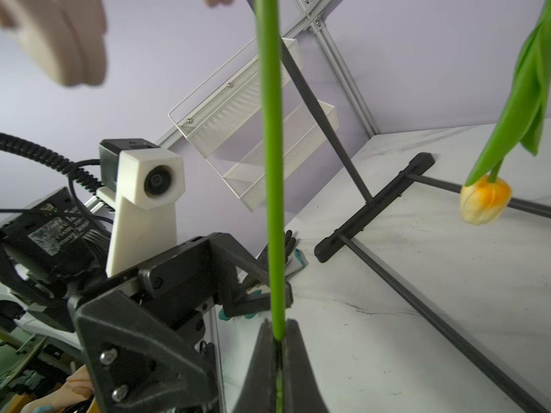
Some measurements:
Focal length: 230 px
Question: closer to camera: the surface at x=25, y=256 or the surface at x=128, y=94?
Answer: The surface at x=25, y=256

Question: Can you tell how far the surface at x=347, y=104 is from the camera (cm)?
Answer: 75.5 centimeters

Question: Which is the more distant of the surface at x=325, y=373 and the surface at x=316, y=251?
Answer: The surface at x=316, y=251

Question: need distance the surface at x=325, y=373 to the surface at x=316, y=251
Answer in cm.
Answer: 21.5 centimeters

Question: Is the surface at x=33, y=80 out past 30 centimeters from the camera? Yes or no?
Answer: Yes

